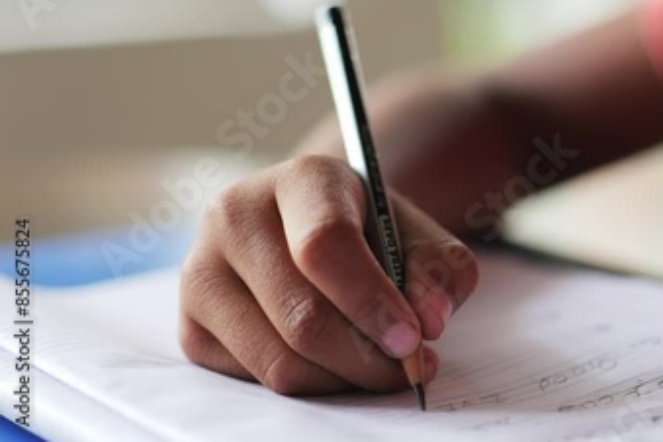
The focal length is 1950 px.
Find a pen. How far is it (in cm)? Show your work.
Pixel: (364, 163)
Endpoints: (329, 10), (423, 409)
Apparent span = √((423 − 329)² + (409 − 10)²) = 410 px
Real span ≈ 11.5 cm
Depth = focal length × real span ÷ apparent span = 1950 × 11.5 ÷ 410 = 54.7 cm
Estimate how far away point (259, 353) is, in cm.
52.2
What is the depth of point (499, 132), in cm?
78.4
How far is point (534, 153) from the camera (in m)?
0.794
